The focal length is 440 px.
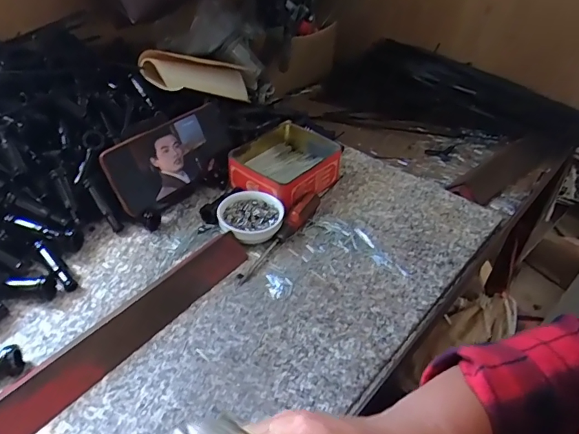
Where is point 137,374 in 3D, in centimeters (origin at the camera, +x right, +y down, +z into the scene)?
(-12.8, 13.3, 36.4)

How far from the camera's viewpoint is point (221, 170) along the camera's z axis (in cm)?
57.8

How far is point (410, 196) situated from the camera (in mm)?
579

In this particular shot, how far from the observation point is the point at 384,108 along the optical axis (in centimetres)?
79.3

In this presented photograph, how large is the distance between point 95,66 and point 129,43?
100mm

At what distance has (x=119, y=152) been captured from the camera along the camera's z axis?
18.79 inches

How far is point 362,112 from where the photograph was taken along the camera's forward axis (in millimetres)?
808

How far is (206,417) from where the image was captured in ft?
1.12

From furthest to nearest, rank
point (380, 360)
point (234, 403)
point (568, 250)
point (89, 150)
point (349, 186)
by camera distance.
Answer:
1. point (568, 250)
2. point (349, 186)
3. point (89, 150)
4. point (380, 360)
5. point (234, 403)

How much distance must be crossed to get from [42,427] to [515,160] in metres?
0.69

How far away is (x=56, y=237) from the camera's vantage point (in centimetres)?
44.3

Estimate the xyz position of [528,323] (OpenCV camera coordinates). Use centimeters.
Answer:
(68.0, 30.3, 127.9)

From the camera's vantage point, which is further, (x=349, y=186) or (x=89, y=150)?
(x=349, y=186)

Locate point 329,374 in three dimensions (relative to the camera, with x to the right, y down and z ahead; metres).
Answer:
(0.034, 0.134, 0.375)

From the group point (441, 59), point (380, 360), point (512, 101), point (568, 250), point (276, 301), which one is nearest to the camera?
point (380, 360)

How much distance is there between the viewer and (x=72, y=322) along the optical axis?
400 mm

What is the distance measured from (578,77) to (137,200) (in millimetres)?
1058

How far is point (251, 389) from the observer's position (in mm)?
359

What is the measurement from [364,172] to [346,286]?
216mm

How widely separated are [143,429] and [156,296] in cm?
11.9

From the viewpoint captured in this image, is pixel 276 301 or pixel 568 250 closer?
pixel 276 301

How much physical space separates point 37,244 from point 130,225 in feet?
0.33

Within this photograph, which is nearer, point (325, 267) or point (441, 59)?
point (325, 267)
